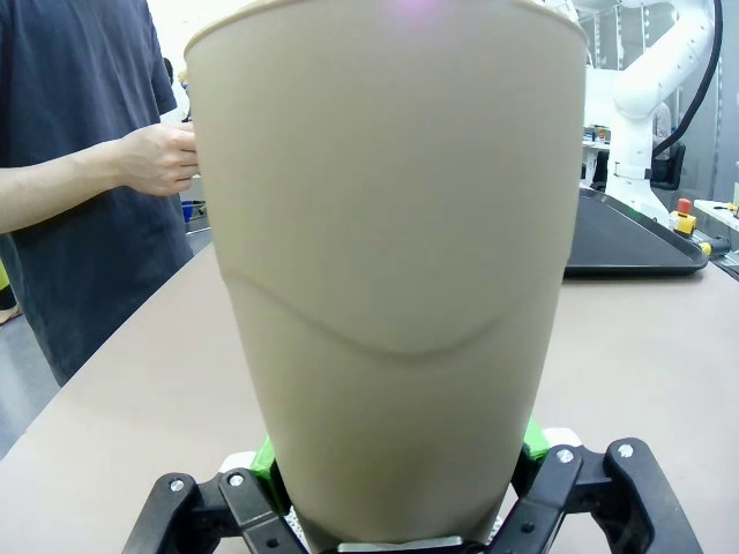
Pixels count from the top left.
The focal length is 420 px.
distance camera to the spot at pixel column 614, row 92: 74.6 centimeters.
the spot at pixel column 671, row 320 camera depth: 27.3 centimeters.
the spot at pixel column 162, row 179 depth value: 42.8 centimeters.
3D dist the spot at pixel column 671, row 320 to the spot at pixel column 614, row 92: 71.8 centimeters.
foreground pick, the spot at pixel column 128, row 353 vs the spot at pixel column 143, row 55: The spot at pixel column 128, row 353.
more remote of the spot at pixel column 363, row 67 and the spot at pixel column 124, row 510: The spot at pixel column 124, row 510.
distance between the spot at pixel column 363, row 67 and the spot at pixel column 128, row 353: 27.8 centimeters.
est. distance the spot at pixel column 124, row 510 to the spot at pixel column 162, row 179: 37.8 centimeters.
